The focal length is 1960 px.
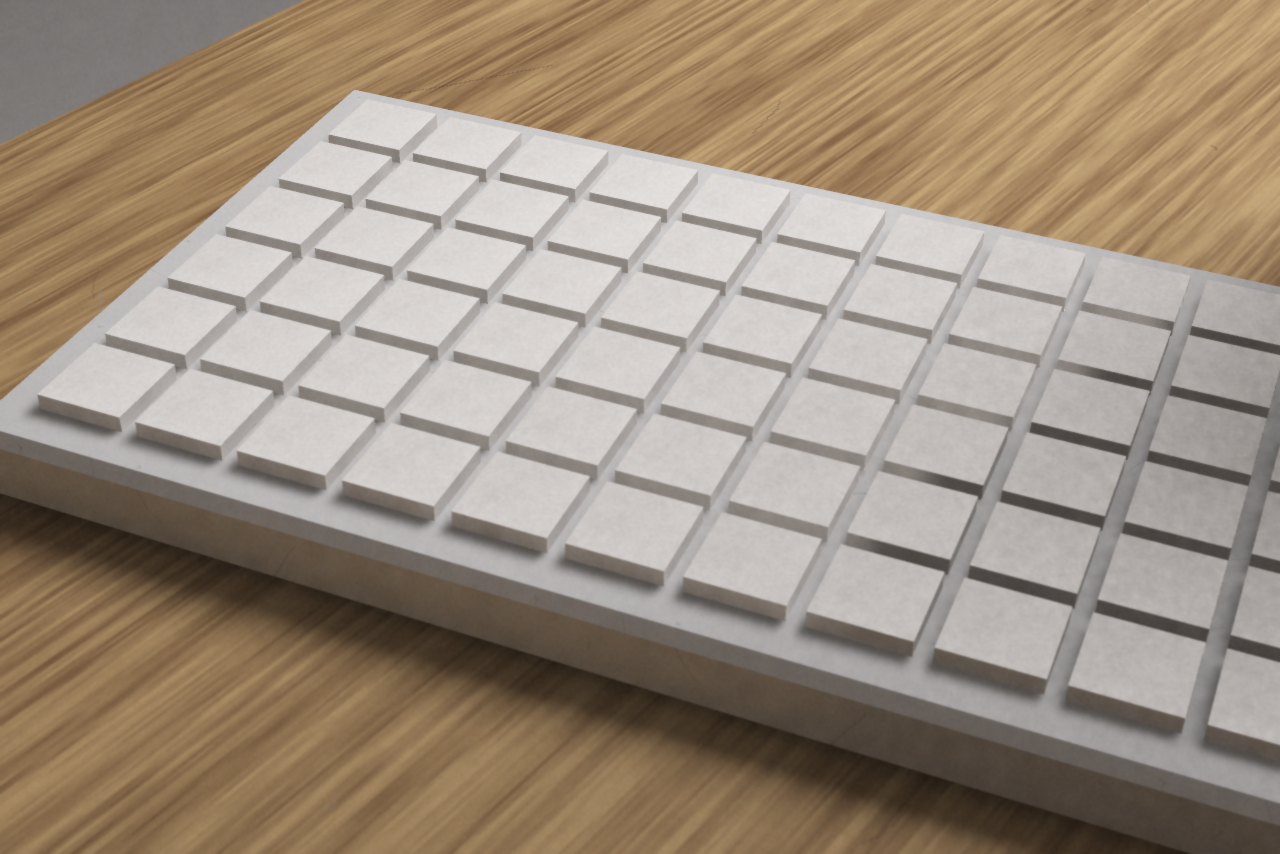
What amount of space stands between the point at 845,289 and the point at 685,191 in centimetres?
4.2

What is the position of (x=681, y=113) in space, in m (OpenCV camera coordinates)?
(0.009, -0.069, 0.434)

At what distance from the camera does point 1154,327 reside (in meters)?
0.34

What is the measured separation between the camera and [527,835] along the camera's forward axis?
0.27 metres

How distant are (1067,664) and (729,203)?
0.13 meters

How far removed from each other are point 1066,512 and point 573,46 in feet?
0.68

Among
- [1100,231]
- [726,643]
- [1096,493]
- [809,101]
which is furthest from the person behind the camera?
[809,101]

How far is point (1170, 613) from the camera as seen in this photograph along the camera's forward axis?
0.28 metres

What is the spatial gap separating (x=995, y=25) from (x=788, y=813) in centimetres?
25.6

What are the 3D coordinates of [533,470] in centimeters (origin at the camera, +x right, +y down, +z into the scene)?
(-1.7, 0.7, 30.6)

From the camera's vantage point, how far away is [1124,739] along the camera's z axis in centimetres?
26.6

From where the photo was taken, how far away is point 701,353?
33.2cm

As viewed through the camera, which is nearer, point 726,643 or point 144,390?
point 726,643

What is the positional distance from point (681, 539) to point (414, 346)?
68 millimetres

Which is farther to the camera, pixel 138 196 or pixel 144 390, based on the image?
pixel 138 196

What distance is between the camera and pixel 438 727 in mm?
286

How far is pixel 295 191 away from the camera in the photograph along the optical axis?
37.7cm

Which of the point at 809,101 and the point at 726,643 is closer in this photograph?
the point at 726,643

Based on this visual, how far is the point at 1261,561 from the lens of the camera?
0.29 metres

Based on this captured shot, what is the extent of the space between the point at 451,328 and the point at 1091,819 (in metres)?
0.14

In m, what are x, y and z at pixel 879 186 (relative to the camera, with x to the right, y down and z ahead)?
(0.050, -0.050, 0.410)

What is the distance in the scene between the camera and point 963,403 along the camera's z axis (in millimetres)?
321

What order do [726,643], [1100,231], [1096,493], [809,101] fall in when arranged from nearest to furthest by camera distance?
1. [726,643]
2. [1096,493]
3. [1100,231]
4. [809,101]
